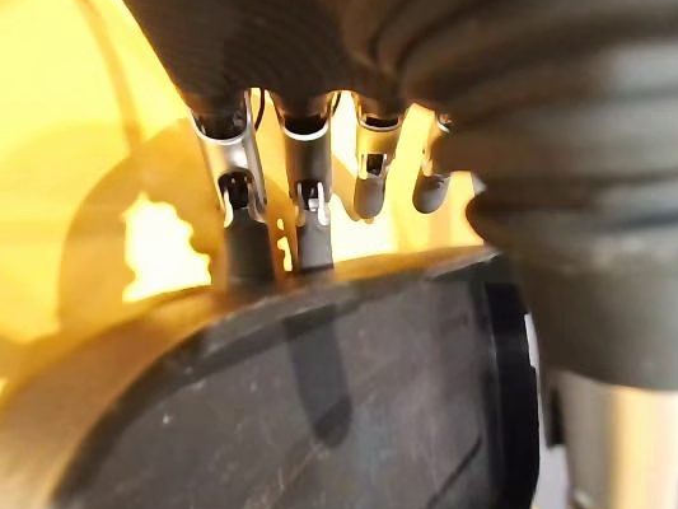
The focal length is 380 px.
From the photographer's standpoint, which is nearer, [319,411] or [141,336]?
[141,336]

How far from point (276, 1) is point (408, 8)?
2.3 centimetres

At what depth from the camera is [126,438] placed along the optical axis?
84mm

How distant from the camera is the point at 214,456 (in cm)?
10.3

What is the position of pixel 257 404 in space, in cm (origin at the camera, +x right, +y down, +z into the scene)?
(-2.5, 4.7, 11.8)

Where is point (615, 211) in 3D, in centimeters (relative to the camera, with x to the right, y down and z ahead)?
(3.3, -0.5, 4.7)

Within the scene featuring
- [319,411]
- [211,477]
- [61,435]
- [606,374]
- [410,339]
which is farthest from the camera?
[410,339]

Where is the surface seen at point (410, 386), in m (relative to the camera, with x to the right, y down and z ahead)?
(0.037, 0.068, 0.198)

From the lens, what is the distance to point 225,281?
128 millimetres

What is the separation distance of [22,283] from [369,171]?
12.5 cm

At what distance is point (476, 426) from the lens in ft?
0.861

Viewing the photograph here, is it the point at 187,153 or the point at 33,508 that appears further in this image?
the point at 187,153

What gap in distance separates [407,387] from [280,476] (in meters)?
0.092

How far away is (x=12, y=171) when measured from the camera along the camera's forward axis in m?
0.077

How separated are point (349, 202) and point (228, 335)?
0.091 meters

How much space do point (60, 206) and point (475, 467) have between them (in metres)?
0.274

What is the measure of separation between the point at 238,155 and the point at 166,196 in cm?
2.4

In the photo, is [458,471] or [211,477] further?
[458,471]

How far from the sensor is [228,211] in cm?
11.3

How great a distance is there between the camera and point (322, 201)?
15.2 cm

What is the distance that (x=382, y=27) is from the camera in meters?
0.059

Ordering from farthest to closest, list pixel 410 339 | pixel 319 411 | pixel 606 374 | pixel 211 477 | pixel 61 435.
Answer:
1. pixel 410 339
2. pixel 319 411
3. pixel 211 477
4. pixel 61 435
5. pixel 606 374

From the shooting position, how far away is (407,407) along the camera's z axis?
0.195 meters
